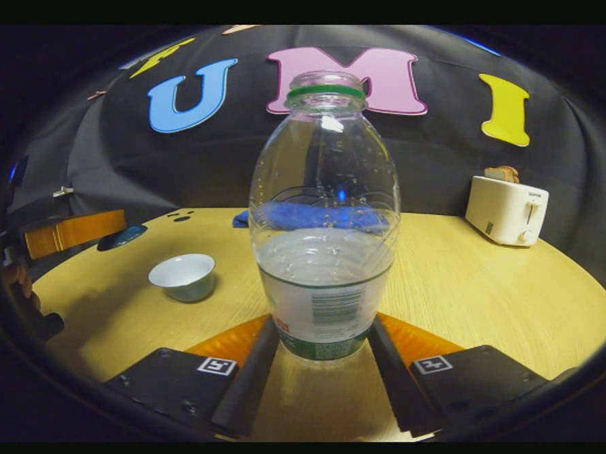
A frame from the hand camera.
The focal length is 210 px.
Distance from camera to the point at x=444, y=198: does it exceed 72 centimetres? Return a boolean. false
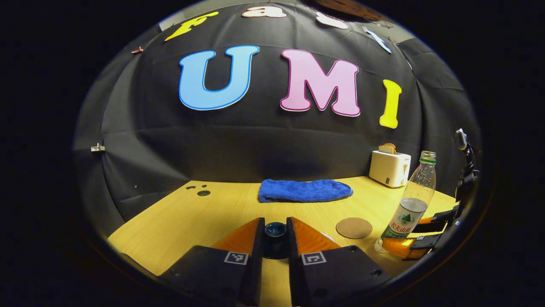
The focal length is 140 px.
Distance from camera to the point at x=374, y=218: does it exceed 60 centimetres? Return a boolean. false
